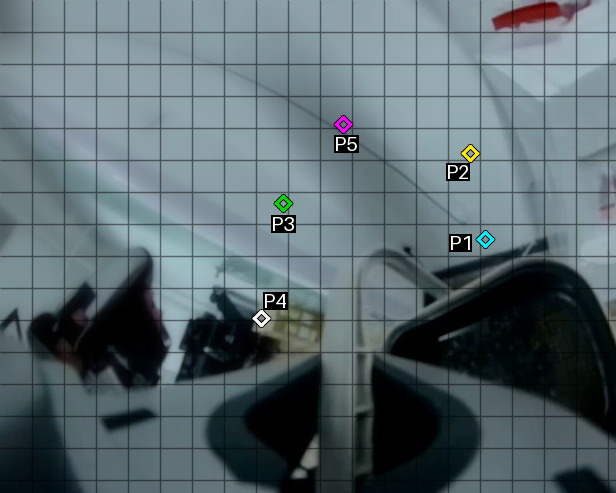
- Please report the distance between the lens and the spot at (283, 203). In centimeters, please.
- Roughly 67.0 cm
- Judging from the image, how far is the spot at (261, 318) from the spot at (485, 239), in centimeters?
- Roughly 191.3 cm
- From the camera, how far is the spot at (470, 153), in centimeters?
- Roughly 39.2 cm
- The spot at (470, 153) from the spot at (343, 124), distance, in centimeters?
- Roughly 33.9 cm
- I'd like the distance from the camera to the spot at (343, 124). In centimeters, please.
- Roughly 47.2 cm
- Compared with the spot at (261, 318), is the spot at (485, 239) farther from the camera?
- No
